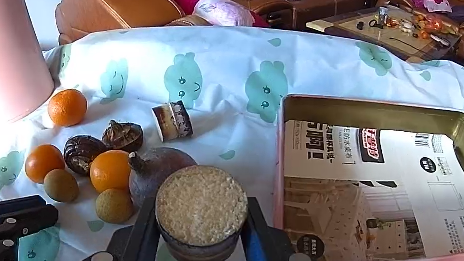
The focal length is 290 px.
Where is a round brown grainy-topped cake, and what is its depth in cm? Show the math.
Pixel: (200, 202)
Endpoints: (155, 205), (247, 205)
Size in the image = 247 - 155 = 92 px
Physical size: about 3.3 cm
Distance from the camera = focal length * physical size / size in the image = 290 * 3.3 / 92 = 10.4 cm
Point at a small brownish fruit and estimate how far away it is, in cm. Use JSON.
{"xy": [113, 202], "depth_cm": 18.9}
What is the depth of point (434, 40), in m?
1.284
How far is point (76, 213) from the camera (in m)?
0.204
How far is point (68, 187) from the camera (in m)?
0.206
